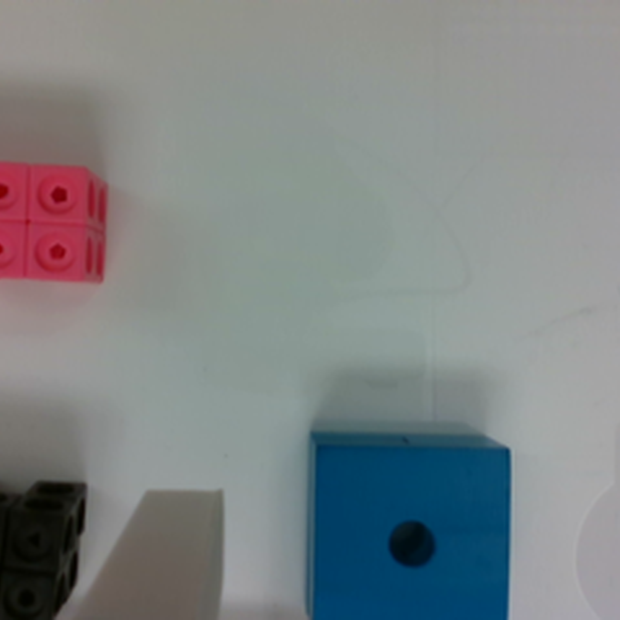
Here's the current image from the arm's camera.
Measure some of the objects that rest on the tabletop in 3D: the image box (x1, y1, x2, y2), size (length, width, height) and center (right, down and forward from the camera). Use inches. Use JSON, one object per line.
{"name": "pink linking cube block", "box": [28, 165, 108, 230], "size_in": [0.9, 0.8, 1.5], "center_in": [-3.4, -1.6, 11.3]}
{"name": "pink linking cube block", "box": [26, 222, 106, 282], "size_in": [0.9, 0.7, 1.5], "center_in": [-3.4, -0.8, 11.3]}

